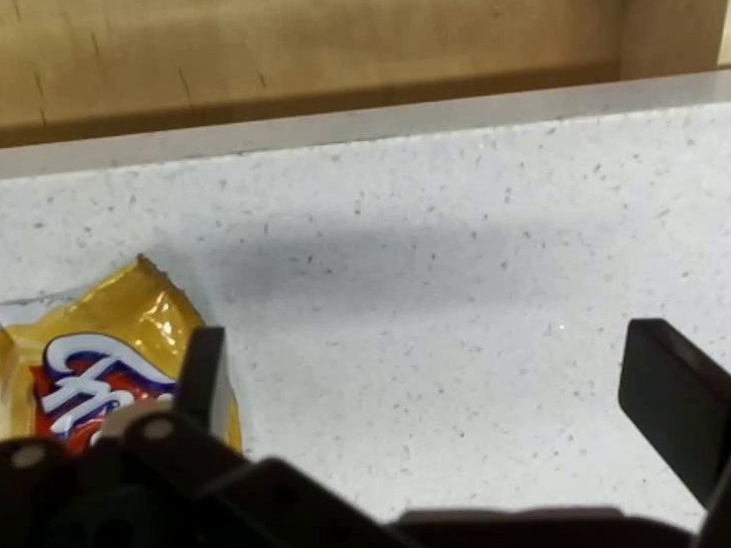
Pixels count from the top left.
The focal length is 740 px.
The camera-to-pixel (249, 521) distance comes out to 9cm.
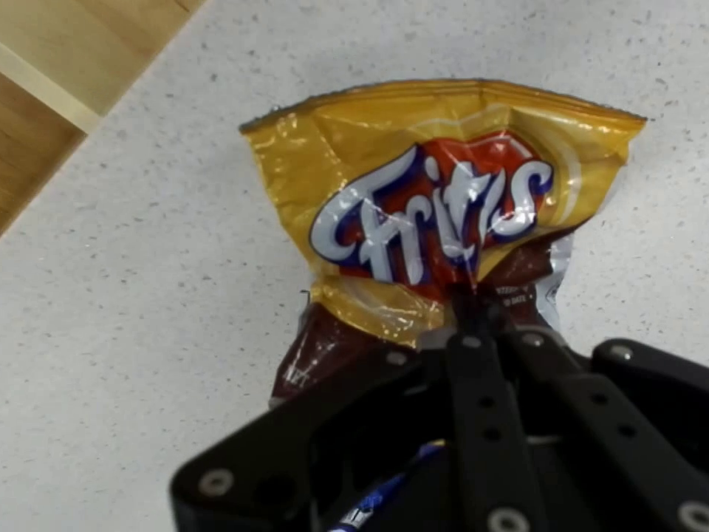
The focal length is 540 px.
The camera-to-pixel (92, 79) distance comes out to 27cm.
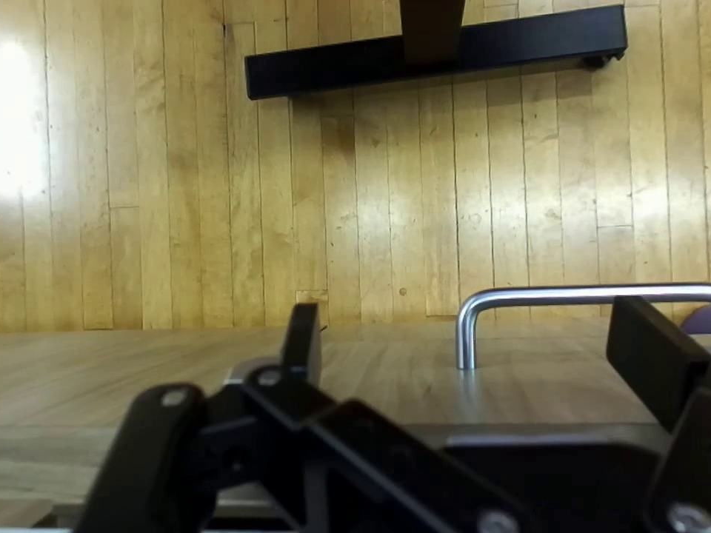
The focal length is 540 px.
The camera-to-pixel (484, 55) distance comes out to 85cm.
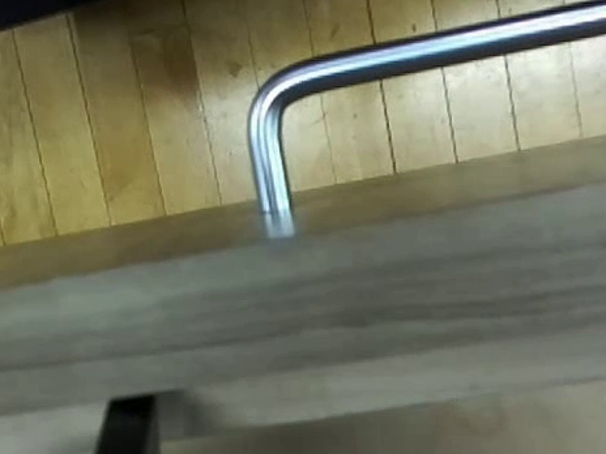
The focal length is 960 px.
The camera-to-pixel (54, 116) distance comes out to 96cm.
